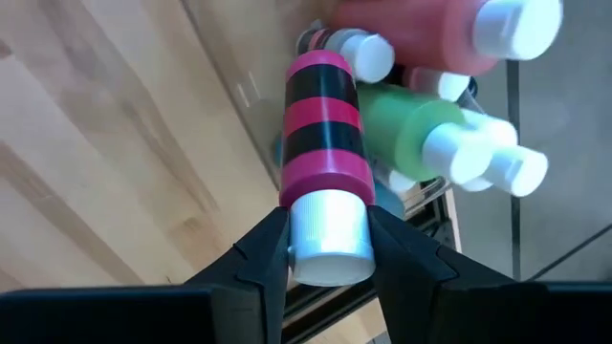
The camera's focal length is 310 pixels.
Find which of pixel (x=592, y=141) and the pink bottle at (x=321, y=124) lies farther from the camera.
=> The more distant is pixel (x=592, y=141).
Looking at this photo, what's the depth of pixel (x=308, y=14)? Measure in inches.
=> 10.2 inches or so.
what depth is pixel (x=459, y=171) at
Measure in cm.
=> Its depth is about 15.6 centimetres.
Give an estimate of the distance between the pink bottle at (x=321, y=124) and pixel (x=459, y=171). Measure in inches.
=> I'd say 3.3 inches.
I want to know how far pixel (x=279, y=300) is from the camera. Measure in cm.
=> That's 8.1 centimetres.
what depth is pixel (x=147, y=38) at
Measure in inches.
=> Maybe 8.9 inches.
